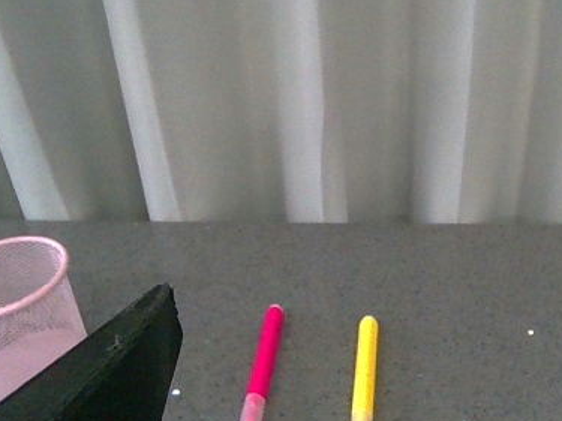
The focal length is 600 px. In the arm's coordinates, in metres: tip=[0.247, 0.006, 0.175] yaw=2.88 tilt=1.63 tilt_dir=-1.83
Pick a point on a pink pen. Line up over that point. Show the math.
Pink pen: at (251, 420)
Where the gripper would land: below the image
Offset right in the image ~ -0.099 m
Offset up in the image ~ 0.217 m
Image right, in the arm's axes = (cos(yaw), sin(yaw)) = (cos(2.88), sin(2.88)) = (-0.966, 0.259)
Image up, in the arm's axes = (-sin(yaw), cos(yaw)) = (-0.259, -0.966)
Move = offset right * image right + offset up * image up = -0.099 * (-0.966, 0.259) + 0.217 * (-0.259, -0.966) = (0.039, -0.235) m
Target = tip + move = (0.247, 0.006) + (0.039, -0.235) = (0.286, -0.229) m
Length of the move = sqrt(0.039**2 + (-0.235)**2) = 0.238 m
Lined up before the move (within 0.02 m)? 0.238 >= 0.02, so no
